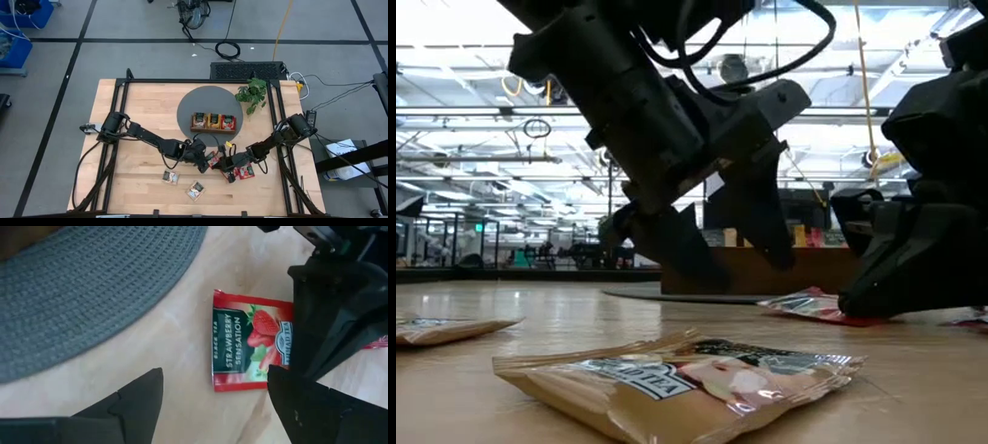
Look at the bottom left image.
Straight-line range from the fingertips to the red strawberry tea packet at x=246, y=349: 38 mm.
